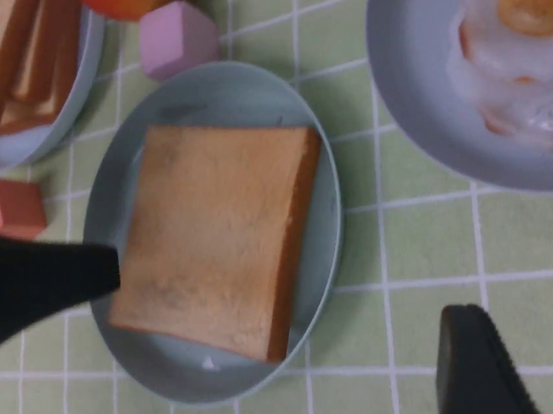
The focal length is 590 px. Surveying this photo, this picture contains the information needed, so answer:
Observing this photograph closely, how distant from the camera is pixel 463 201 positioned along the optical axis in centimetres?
27.9

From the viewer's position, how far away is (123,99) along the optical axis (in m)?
0.425

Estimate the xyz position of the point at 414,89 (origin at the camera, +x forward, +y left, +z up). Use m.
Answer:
(0.296, -0.070, 0.060)

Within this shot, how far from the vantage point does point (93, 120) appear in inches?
17.35

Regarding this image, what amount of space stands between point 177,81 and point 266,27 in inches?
2.50

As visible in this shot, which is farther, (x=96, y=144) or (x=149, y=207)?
(x=96, y=144)

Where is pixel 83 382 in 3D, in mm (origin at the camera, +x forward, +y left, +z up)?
(408, 129, -118)

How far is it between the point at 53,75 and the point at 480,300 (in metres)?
0.337

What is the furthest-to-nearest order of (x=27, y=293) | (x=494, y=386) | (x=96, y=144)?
(x=96, y=144), (x=27, y=293), (x=494, y=386)

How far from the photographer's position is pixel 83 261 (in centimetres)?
31.4

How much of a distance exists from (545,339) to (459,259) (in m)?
0.051

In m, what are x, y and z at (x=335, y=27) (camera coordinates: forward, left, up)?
(0.335, -0.034, 0.102)

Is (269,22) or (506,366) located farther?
(269,22)

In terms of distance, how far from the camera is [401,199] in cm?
29.7

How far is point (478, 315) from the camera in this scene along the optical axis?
100mm

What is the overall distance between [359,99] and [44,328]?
283 millimetres

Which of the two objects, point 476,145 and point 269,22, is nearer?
point 476,145

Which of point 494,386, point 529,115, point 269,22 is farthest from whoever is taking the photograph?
point 269,22

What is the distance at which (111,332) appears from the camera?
375 mm

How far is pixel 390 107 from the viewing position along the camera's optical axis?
288 mm

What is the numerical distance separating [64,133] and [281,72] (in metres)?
0.186

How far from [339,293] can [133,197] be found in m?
0.165

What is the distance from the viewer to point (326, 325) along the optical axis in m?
0.311
